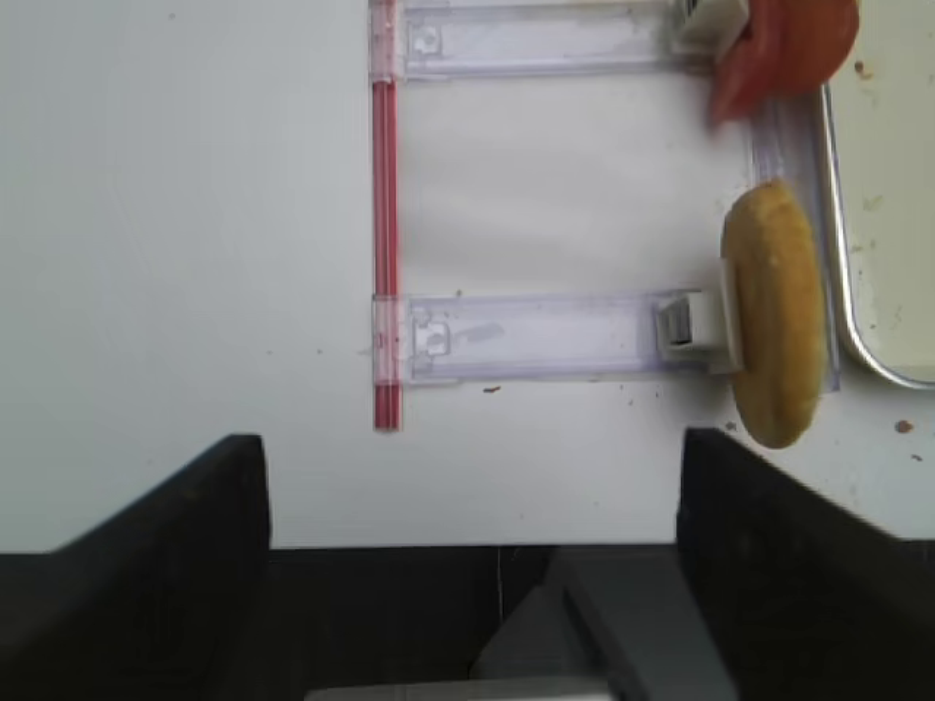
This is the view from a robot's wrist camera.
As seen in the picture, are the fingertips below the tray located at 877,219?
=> yes
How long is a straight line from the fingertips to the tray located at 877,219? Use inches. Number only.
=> 10.4
